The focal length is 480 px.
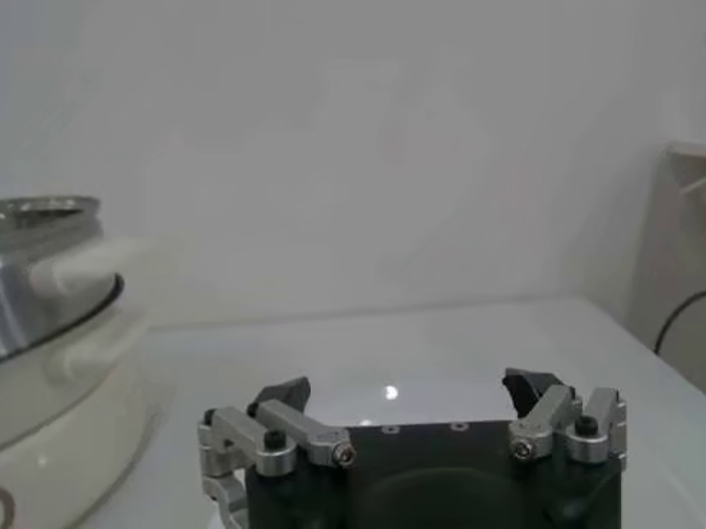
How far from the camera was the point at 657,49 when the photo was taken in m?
0.596

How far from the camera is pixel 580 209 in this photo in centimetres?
66.6

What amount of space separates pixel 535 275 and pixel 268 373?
16.32 inches

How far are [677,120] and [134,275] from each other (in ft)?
2.604

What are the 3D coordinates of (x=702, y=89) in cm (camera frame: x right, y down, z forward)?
(47.4, -23.7, 61.1)

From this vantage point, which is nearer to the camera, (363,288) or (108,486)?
(108,486)

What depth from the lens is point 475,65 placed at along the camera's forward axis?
605mm

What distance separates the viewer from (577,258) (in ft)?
2.262

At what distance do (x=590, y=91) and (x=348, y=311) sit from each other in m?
0.454

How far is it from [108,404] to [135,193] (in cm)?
34.7

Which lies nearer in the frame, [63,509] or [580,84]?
[63,509]

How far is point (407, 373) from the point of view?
21.03 inches

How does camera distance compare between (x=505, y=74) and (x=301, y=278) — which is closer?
(x=505, y=74)

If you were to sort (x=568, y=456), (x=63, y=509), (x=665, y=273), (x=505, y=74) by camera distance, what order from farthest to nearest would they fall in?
(x=665, y=273)
(x=505, y=74)
(x=63, y=509)
(x=568, y=456)

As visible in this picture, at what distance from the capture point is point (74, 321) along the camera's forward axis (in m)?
0.358

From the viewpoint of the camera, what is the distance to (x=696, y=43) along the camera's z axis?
0.593 meters

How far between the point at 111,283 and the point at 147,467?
0.164 m

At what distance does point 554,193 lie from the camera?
0.659 meters

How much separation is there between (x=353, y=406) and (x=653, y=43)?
59.4 centimetres

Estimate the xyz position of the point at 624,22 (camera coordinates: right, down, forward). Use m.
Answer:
(0.349, -0.310, 0.586)

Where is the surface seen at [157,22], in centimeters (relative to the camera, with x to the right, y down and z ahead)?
(-23.5, -29.2, 58.9)

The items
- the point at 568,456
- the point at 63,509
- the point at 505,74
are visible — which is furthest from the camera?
the point at 505,74

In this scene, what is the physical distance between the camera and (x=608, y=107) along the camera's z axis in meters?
0.620
